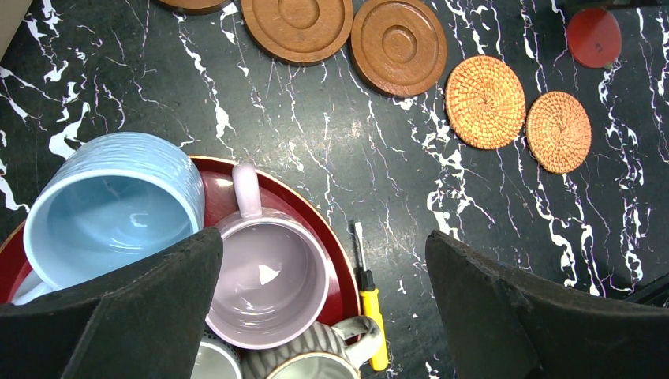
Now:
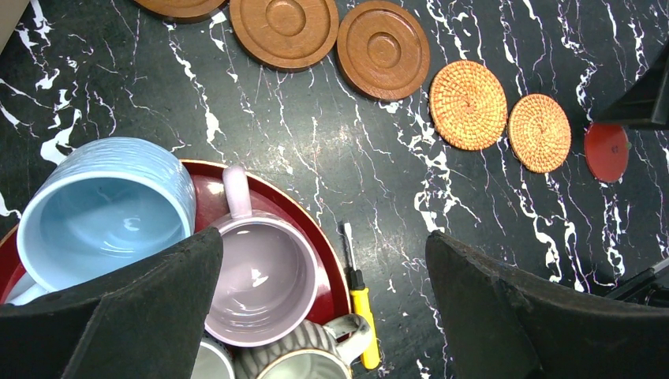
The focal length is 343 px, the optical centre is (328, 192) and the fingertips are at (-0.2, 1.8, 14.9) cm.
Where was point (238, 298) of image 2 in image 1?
[246, 296]
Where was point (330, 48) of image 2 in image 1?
[344, 42]
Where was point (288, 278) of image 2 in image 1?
[297, 277]
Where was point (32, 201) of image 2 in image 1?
[39, 198]
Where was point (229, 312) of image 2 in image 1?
[237, 311]
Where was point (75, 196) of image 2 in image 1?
[83, 191]
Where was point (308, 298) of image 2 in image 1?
[318, 299]
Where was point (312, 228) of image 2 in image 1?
[322, 227]
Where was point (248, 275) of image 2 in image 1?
[256, 274]
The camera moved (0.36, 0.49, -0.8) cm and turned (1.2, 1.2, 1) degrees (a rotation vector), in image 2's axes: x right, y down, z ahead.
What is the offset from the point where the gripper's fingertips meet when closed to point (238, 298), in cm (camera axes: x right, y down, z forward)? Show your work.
Match in image 1: (246, 296)
Lens distortion: small
Without the rotation = (246, 296) rotated by (-1.2, -1.2, -1) degrees = (240, 306)
Parallax in y = 306 − 298 = 8 px, too small to triangulate
Depth by eye ≈ 28.2 cm
Right of the camera = (x − centre x) × depth / focal length = (238 − 328) × 28.2 / 343 = -7.4 cm
Down from the camera = (y − centre y) × depth / focal length = (298 − 192) × 28.2 / 343 = 8.7 cm
From the fingertips = (right, down, depth) − fingertips = (-7.4, 8.7, 28.2) − (-0.2, 1.8, 14.9) = (-7.2, 6.9, 13.3) cm
Would closing now pinch that exact spot? no
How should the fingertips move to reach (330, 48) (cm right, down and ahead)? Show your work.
Match in image 1: (344, 42)
Lens distortion: small
Without the rotation = (344, 42) rotated by (-1.2, -1.2, -1) degrees = (334, 50)
Parallax in x = 334 − 330 = 4 px, too small to triangulate
Depth by eye ≈ 35.8 cm
Right of the camera ≈ 0.3 cm
Down from the camera ≈ -15.2 cm
From the fingertips = (right, down, depth) − fingertips = (0.3, -15.2, 35.8) − (-0.2, 1.8, 14.9) = (0.5, -17.0, 20.9) cm
Would closing now pinch that exact spot? no
